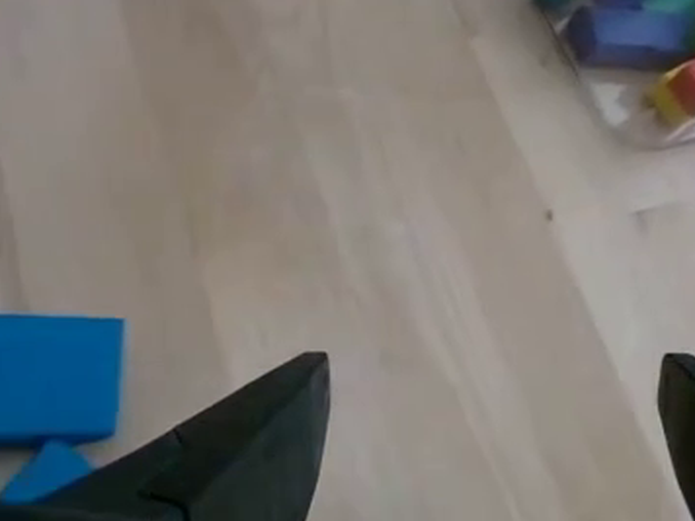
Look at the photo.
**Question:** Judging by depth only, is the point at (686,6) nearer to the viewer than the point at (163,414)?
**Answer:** No.

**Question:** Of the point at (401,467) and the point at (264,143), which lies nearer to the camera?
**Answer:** point at (401,467)

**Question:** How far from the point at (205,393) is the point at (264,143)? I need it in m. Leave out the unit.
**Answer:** 0.090

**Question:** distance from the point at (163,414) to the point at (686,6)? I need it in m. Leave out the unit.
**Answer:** 0.308

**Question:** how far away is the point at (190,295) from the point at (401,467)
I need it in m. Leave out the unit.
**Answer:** 0.083

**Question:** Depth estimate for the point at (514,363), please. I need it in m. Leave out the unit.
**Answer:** 0.222

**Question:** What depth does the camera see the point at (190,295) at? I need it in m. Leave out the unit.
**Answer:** 0.200

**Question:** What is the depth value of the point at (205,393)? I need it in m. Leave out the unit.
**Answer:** 0.189

